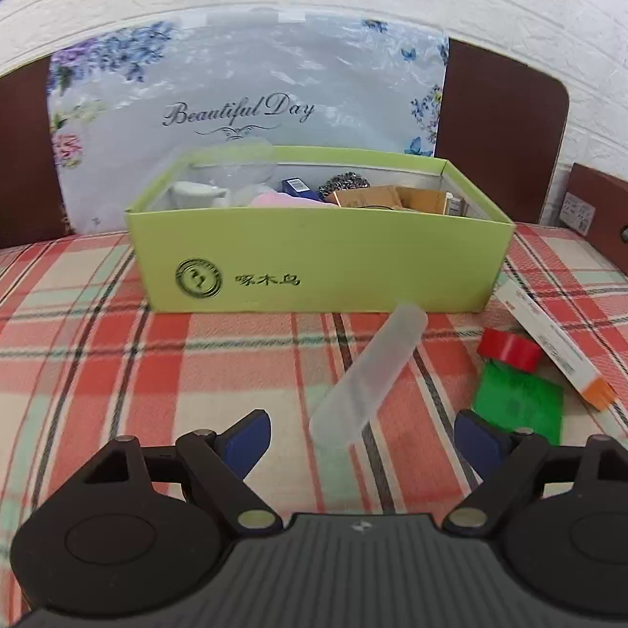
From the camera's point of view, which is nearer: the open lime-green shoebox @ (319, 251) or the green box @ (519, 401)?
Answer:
I'd say the green box.
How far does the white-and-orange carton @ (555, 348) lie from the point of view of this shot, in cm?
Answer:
The camera is 21.3 centimeters from the white-and-orange carton @ (555, 348).
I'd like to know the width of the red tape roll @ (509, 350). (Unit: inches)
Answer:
The red tape roll @ (509, 350): about 0.8 inches.
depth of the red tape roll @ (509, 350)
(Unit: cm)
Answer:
22.2 centimeters or so.
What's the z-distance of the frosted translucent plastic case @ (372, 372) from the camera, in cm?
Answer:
Estimated at 21.9 centimeters.
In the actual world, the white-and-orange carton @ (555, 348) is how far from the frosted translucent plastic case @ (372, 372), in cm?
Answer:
Around 12.3 centimeters, point to point.
